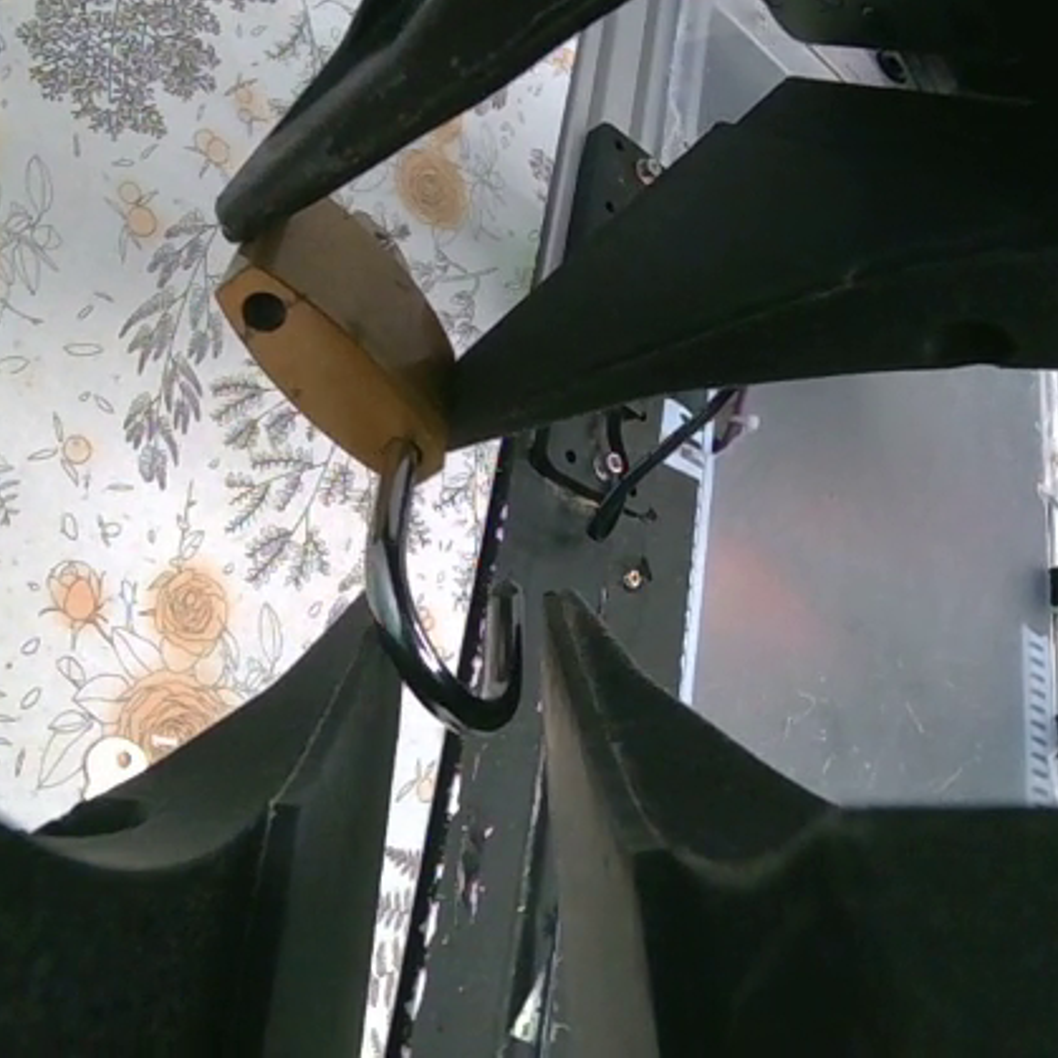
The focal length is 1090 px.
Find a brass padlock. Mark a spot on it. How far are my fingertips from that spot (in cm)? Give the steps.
Where the fingertips would meet: pixel (471, 600), depth ≈ 14.9 cm
Brass padlock: pixel (321, 301), depth ≈ 13.3 cm
Forward = object depth − fingertip depth = 13.3 − 14.9 = -1.6 cm
Right of the fingertips ≈ -1.8 cm
Down from the fingertips ≈ -3.8 cm
Total distance = √(forward² + right² + down²) = √((-1.6)² + (-1.8)² + (-3.8)²) = 4.5 cm
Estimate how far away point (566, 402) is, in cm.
14.2
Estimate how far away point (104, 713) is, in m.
0.341
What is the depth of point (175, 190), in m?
0.400
